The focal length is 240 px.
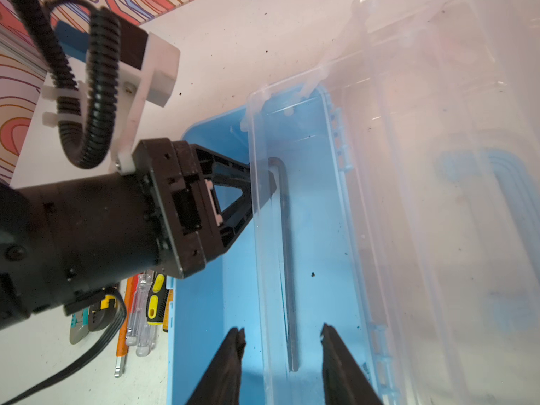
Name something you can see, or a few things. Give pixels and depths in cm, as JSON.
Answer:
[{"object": "light-blue box", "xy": [208, 324], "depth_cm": 22.8}, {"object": "black hex key", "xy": [286, 250], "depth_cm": 24.5}]

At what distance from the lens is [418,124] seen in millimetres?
227

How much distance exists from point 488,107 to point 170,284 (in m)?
0.317

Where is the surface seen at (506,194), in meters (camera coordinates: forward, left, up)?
(0.186, -0.192, 0.006)

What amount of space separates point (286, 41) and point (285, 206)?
0.220 m

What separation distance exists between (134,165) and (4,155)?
0.714 meters

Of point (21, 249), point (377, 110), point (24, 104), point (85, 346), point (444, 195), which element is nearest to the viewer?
point (21, 249)

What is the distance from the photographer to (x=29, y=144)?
0.548 metres

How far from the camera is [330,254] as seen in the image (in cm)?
22.7

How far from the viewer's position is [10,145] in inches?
23.07

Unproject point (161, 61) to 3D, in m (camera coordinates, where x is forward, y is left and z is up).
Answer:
(0.154, 0.069, 0.084)

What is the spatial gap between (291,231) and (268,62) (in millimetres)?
225

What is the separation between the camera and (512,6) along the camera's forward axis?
222 mm

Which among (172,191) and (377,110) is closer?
(172,191)

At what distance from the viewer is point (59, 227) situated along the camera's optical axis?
107mm

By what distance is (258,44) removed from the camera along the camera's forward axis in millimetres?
345

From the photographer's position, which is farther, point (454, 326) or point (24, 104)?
point (24, 104)

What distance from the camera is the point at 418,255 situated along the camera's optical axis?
7.86 inches
